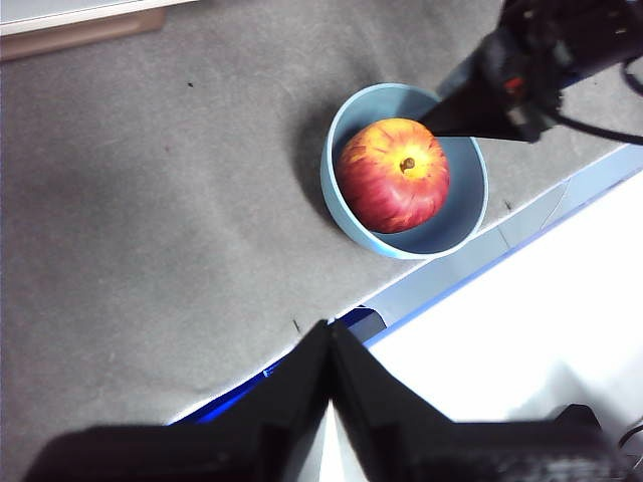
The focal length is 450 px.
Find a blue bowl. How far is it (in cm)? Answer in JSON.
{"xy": [440, 235], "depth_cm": 31.3}
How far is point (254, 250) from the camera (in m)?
0.298
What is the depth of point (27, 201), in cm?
25.4
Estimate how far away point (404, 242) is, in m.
0.316
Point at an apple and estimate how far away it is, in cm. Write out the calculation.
Position in the image: (392, 170)
Opposite edges: (369, 126), (418, 224)
Span in the image = sqrt((418 - 369)**2 + (224 - 126)**2) = 110 px
True span ~ 6.9 cm
Depth = focal length * true span / span in the image = 450 * 6.9 / 110 = 28.2 cm
